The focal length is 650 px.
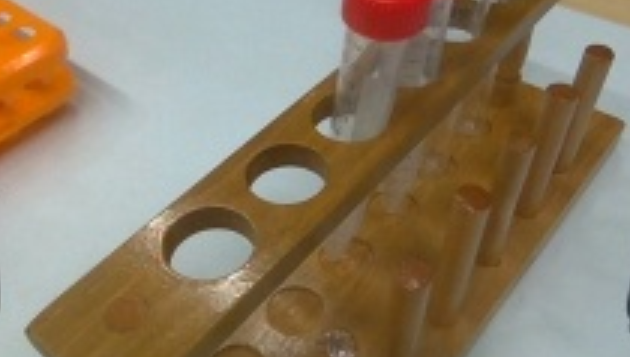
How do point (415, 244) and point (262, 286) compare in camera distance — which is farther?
point (415, 244)

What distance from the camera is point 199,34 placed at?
1.239 feet

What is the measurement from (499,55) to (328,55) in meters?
0.15

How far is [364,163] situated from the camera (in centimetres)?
17.9

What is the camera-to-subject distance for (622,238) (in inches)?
10.62

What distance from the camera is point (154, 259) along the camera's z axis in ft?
0.51

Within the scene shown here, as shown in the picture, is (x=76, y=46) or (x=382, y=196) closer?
(x=382, y=196)

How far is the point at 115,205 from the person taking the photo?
0.28 meters

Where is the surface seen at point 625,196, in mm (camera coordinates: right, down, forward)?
(127, 7, 285)

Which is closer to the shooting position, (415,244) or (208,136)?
(415,244)

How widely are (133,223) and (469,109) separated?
0.16m

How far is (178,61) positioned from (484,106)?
0.547 feet

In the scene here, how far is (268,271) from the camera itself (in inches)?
6.08

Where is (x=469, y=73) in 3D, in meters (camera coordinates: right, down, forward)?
(0.047, -0.033, 0.208)

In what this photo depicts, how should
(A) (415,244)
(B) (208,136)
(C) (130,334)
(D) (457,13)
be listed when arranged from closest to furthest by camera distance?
1. (C) (130,334)
2. (D) (457,13)
3. (A) (415,244)
4. (B) (208,136)

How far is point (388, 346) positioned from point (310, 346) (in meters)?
0.04

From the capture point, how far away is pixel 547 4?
0.797ft

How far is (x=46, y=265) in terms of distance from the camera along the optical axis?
0.853ft

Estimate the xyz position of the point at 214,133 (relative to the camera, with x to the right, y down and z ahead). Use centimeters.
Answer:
(-5.0, -2.2, 31.6)

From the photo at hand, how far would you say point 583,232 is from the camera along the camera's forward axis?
10.72 inches

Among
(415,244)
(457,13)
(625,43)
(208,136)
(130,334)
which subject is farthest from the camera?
(625,43)

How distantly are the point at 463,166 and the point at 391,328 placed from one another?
4.40 inches

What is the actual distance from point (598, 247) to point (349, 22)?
0.16 m
